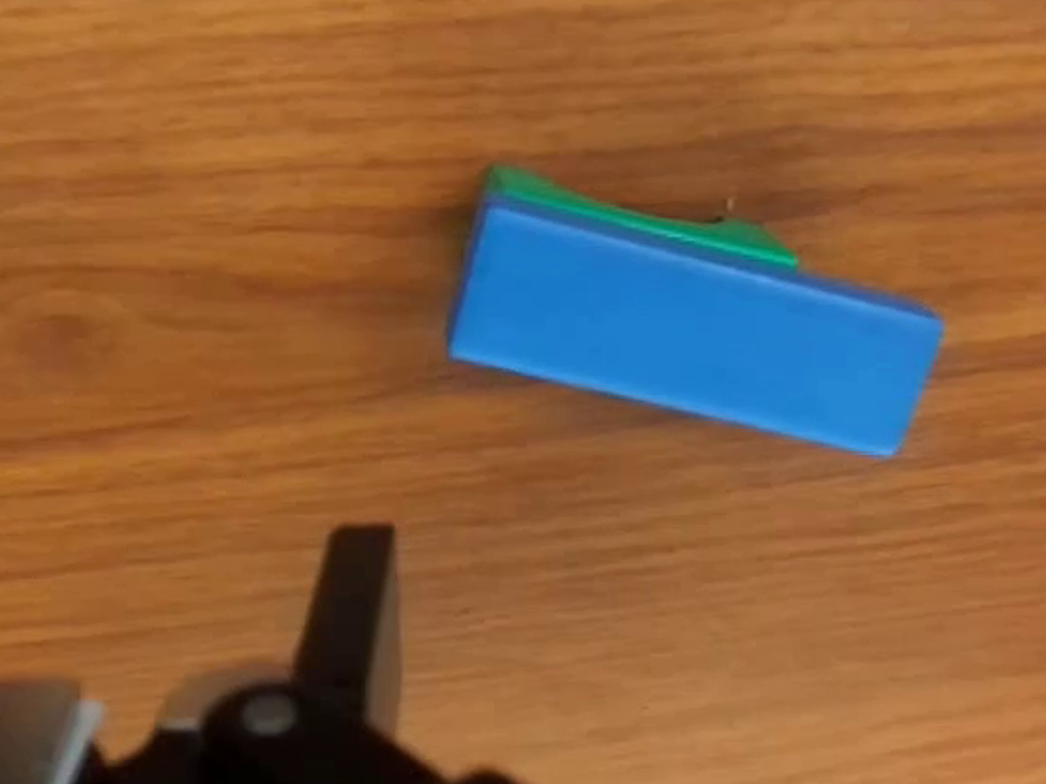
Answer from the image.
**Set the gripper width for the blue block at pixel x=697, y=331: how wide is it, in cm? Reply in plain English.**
2.9 cm wide.

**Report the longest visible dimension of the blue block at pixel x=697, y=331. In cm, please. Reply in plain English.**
I'd say 8.7 cm.

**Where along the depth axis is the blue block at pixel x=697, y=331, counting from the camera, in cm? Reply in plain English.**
24.8 cm from the camera.

